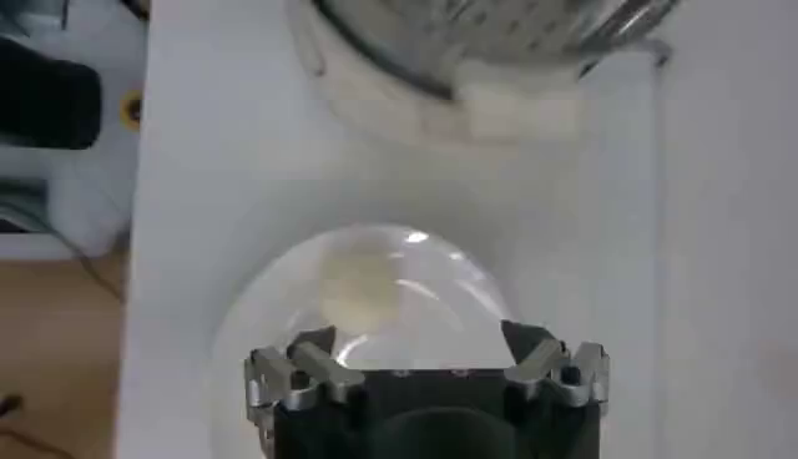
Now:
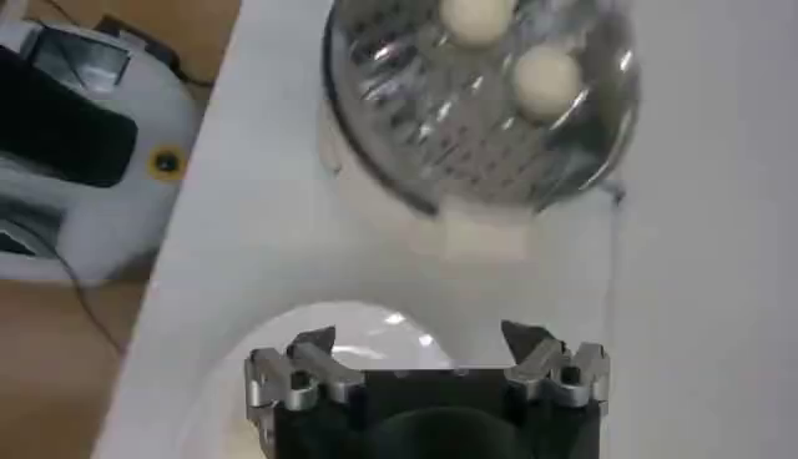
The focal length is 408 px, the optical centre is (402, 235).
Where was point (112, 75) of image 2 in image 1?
[58, 19]
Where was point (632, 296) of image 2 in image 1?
[683, 176]
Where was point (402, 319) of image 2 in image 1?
[425, 237]
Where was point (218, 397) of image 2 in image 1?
[234, 349]
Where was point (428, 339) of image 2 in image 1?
[458, 255]
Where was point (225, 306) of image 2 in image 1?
[222, 250]
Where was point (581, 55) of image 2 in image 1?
out of view
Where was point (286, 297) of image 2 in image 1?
[289, 231]
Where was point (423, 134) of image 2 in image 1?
out of view
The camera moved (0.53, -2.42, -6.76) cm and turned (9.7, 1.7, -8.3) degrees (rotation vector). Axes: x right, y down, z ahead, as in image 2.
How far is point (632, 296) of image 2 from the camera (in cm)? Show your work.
In image 1: (683, 176)
Lens distortion: small
Without the rotation = (683, 176) rotated by (-9.7, -1.7, 8.3) degrees = (666, 285)
Parallax in x = 666 - 632 = 34 px
Pixels from centre = 666 - 402 = 264 px
Depth = (focal length × move right - pixels from centre × move ahead) / parallax = (408 × 0.53 - 264 × (-6.76)) / 34 = (216.24 - (-1784.64)) / 34 = 2000.88 / 34 = 58.8 cm
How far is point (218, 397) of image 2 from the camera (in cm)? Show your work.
In image 1: (234, 349)
Lens distortion: small
Without the rotation = (234, 349) rotated by (-9.7, -1.7, 8.3) degrees = (188, 401)
Parallax in x = 188 - 218 = -30 px
Pixels from centre = 188 - 402 = -214 px
Depth = (focal length × move right - pixels from centre × move ahead) / parallax = (408 × 0.53 - (-214) × (-6.76)) / (-30) = (216.24 - 1446.64) / (-30) = -1230.4 / (-30) = 41.0 cm
